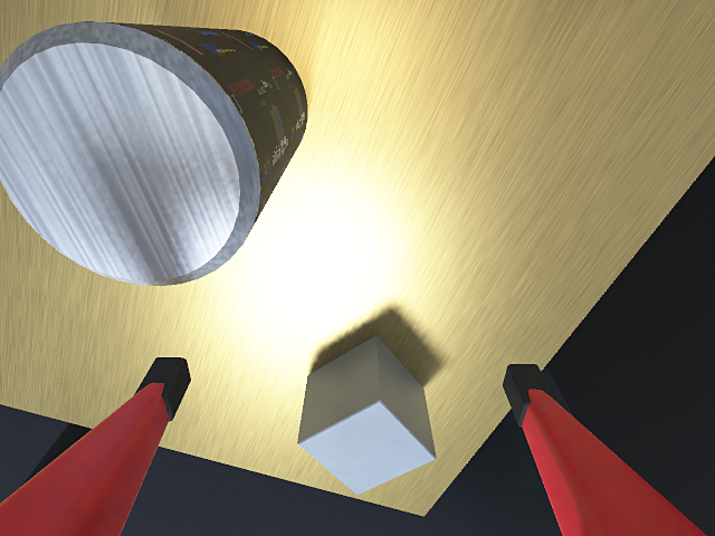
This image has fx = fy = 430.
The forward distance from the fingertips along the gripper's axis to the cube at (365, 418) is 0.07 meters.
In the gripper's frame, the cube at (365, 418) sits relative to its pointing line, up or down, at 0.10 meters down.
In the gripper's forward direction, the gap from the tips to the can at (146, 143) measures 0.01 meters.
Only counting the approach direction, pixel (222, 59) is forward of the fingertip plane by 0.03 meters.
Relative to the jaws, the side-to-side position of the can at (146, 143) is 0.05 meters to the left.
Lining the jaws up with pixel (222, 59) requires a translation of 0.03 meters to the left and 0.08 meters up.
Along the gripper's pointing direction, pixel (502, 252) lies ahead of the fingertips by 0.13 meters.
